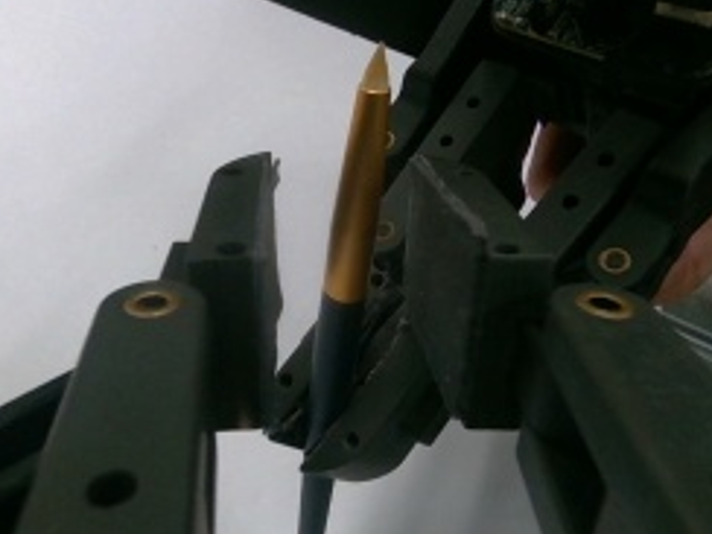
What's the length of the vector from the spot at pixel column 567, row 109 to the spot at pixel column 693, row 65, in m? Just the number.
0.032
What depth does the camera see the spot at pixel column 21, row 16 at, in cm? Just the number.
40.6
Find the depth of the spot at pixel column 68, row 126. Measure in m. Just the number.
0.336
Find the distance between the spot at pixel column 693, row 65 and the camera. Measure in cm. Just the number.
12.3
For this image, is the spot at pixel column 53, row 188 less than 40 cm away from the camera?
Yep
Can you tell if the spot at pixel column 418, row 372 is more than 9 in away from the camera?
Nope
